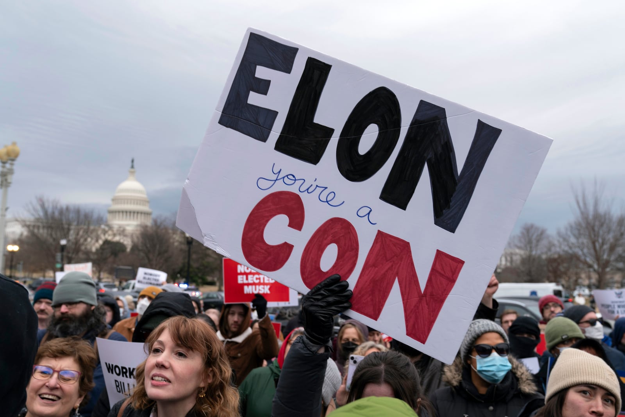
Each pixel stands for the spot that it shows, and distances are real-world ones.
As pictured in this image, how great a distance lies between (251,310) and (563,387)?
378 centimetres

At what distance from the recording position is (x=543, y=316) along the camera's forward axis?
8344mm

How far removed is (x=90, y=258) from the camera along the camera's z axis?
57.4 m

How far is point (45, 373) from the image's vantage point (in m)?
3.13

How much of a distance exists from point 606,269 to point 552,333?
4347cm

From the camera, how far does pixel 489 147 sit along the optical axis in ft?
8.57

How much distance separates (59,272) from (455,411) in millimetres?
13060

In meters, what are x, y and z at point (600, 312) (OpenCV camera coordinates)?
(5.92, 2.13, 11.48)

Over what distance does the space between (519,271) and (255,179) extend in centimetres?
6691

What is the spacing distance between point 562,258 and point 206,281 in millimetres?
35455

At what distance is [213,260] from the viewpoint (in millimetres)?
57406

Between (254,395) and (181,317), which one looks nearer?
(181,317)

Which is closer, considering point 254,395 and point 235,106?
point 235,106

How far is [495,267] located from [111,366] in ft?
8.17

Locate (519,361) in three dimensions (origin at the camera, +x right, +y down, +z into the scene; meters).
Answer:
(1.44, 1.06, 3.87)

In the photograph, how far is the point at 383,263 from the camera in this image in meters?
2.56

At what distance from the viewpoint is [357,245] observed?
2.58 m

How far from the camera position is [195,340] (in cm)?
264

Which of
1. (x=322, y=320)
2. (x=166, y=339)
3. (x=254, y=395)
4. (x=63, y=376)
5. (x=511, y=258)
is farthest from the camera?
(x=511, y=258)

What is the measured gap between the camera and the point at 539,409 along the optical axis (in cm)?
315

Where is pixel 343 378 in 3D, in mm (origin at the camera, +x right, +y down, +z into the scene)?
(210, 1135, 3723)

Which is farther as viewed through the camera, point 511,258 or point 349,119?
point 511,258

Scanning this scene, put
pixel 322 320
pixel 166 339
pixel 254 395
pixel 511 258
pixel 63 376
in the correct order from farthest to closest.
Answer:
pixel 511 258 > pixel 254 395 > pixel 63 376 > pixel 166 339 > pixel 322 320
